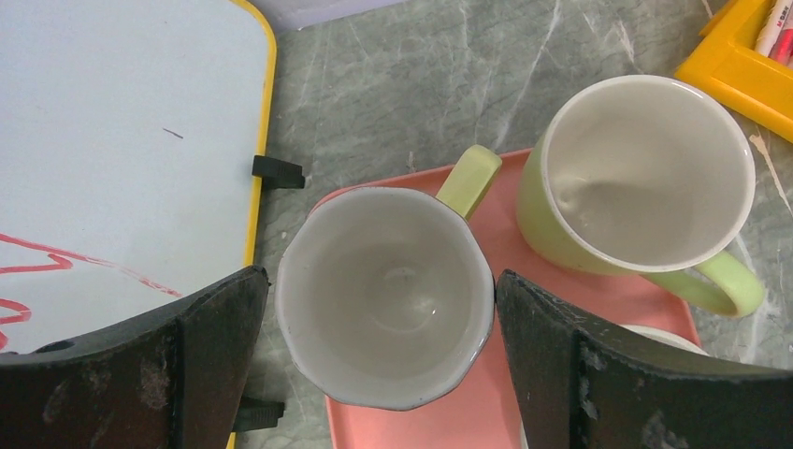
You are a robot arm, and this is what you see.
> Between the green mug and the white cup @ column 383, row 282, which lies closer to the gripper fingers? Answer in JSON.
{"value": "white cup"}
